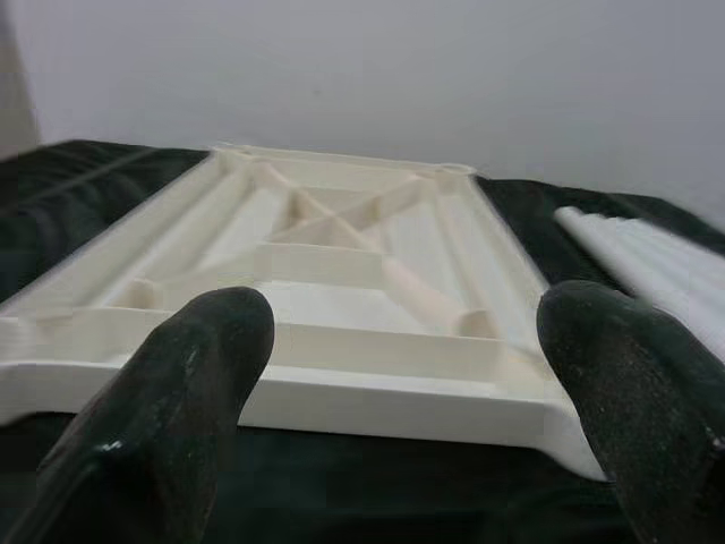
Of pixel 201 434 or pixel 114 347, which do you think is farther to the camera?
pixel 114 347

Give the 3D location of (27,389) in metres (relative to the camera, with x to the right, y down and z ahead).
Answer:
(-0.169, 0.058, 0.226)

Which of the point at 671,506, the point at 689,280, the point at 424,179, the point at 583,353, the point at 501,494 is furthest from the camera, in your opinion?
the point at 424,179

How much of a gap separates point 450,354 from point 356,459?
0.083 m

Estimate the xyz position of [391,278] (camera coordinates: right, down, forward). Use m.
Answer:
(0.020, 0.005, 0.384)

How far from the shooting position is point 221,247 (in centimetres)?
42.2

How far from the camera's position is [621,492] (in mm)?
76

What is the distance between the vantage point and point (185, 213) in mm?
491

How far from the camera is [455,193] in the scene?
61.7 cm

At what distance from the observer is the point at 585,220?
1.799 feet

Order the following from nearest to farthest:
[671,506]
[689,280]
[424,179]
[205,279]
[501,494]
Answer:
[671,506] < [501,494] < [205,279] < [689,280] < [424,179]

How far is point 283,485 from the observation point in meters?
0.221

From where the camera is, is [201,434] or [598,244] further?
[598,244]

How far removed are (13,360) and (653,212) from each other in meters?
0.762

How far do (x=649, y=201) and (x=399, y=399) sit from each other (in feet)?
2.240

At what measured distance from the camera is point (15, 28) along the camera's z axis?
2.409 ft

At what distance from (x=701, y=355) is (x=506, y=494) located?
0.188m

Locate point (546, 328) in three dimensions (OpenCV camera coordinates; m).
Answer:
(0.039, 0.012, 0.099)

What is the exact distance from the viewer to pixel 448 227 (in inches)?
19.94

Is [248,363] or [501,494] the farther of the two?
[501,494]

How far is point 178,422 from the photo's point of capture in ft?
0.201

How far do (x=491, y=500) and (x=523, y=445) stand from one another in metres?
0.040

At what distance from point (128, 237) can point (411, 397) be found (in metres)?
0.285
